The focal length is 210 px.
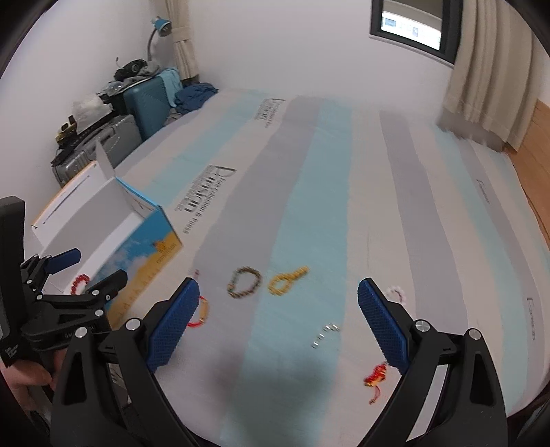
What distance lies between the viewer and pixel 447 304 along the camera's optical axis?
0.320 meters

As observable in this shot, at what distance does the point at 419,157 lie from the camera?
2.256 feet

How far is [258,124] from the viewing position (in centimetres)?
82.2

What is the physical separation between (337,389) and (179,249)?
0.393m

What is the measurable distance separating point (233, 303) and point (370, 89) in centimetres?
114.8

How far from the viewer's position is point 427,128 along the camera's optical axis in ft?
2.731

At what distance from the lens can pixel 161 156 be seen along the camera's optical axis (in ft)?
2.214

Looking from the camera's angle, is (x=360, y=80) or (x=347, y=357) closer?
(x=347, y=357)

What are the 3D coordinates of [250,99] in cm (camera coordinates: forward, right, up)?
(95.4, -15.7, 64.5)

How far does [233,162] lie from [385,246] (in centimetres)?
49.2

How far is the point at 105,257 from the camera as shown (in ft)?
1.249

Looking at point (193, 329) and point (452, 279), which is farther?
point (452, 279)

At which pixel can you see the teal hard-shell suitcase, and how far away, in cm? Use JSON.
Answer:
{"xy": [150, 103], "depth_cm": 78.6}

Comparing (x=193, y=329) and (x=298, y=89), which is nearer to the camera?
(x=193, y=329)

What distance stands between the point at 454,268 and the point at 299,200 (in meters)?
0.432

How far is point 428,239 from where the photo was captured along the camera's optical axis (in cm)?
43.7

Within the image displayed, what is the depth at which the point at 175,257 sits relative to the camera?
0.394m

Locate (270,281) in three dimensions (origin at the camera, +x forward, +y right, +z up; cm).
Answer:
(37.2, -1.9, -10.3)
